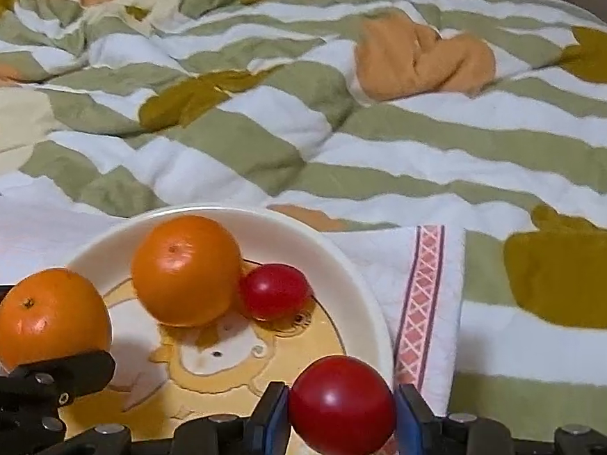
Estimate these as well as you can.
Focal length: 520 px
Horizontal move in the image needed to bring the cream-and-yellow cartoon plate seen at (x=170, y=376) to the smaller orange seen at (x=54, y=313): left.
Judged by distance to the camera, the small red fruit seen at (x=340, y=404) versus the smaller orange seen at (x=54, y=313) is closer.
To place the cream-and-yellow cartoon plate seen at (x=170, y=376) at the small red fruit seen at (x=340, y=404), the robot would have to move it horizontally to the right in the image.
